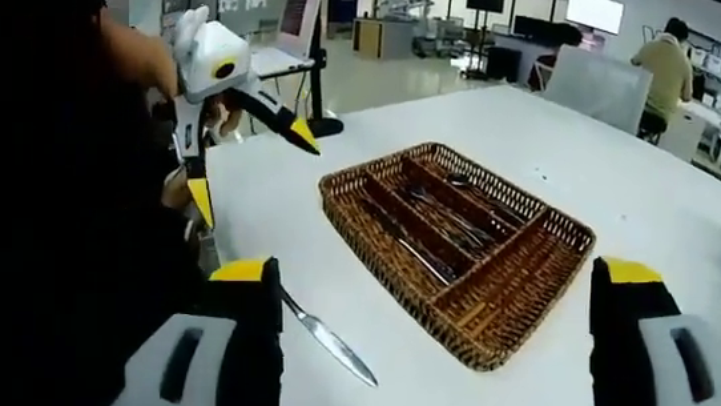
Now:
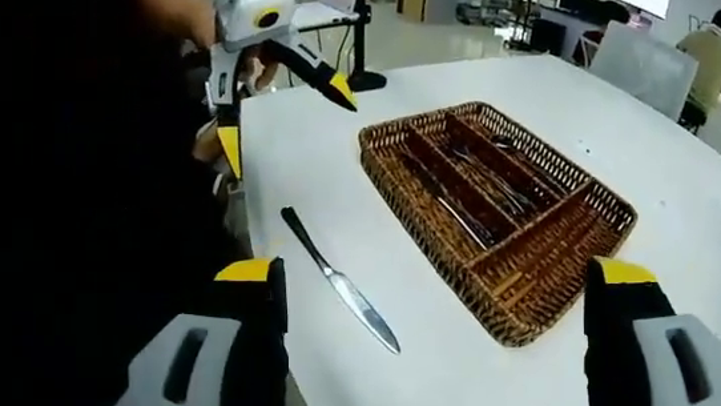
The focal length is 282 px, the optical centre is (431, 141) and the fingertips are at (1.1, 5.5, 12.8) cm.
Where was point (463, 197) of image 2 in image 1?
[422, 237]
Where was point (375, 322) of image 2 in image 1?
[351, 359]
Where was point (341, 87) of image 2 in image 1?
[302, 131]
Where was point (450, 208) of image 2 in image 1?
[411, 248]
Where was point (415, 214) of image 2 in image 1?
[377, 258]
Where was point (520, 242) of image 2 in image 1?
[481, 275]
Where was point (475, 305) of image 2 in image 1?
[442, 336]
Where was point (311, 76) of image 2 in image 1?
[273, 121]
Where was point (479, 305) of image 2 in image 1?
[446, 336]
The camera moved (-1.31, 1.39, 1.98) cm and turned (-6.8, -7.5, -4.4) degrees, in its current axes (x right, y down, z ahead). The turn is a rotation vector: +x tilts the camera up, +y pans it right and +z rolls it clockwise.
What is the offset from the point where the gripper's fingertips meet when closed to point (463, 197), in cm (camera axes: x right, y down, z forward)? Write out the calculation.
Match in image 1: (422, 237)
Lens distortion: too large to triangulate
Estimated depth ≈ 35.8 cm
Right of the camera ≈ 4.2 cm
Down from the camera ≈ 7.3 cm
From the fingertips = (right, down, depth) - fingertips = (4.2, 7.3, 35.8) - (1.1, 5.5, 12.8) = (3.1, 1.8, 23.0) cm
If I closed now, would that point be between the fingertips? no
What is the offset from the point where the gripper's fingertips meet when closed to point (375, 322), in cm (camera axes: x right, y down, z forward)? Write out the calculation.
Match in image 1: (351, 359)
Lens distortion: too large to triangulate
Estimated depth ≈ 22.7 cm
Right of the camera ≈ -5.4 cm
Down from the camera ≈ 17.5 cm
From the fingertips = (right, down, depth) - fingertips = (-5.4, 17.5, 22.7) - (1.1, 5.5, 12.8) = (-6.5, 12.0, 9.9) cm
If I closed now, would that point be between the fingertips? no
